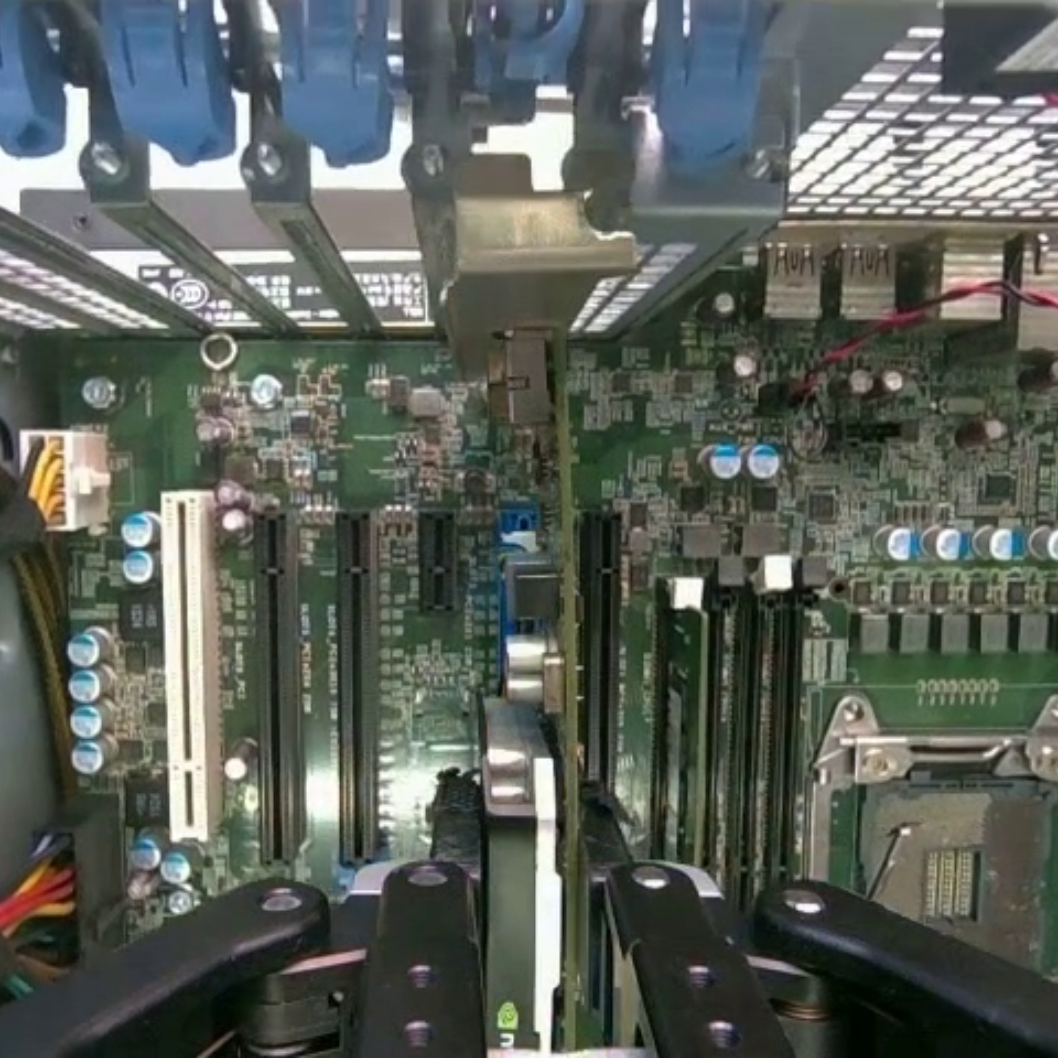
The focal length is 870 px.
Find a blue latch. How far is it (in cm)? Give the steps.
Position in the image: (170, 78)
Edges: (114, 88), (225, 68)
Span in pixels = √((225 - 114)² + (88 - 68)²) = 113 px
Real span ≈ 1.2 cm
Distance = focal length × real span / span in pixels = 870 × 1.2 / 113 = 9.2 cm
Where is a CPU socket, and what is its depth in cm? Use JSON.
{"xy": [966, 838], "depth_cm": 22.7}
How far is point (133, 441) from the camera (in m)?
0.218
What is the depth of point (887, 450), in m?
0.221
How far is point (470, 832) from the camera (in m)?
0.132
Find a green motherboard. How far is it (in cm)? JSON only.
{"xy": [369, 439], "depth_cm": 21.9}
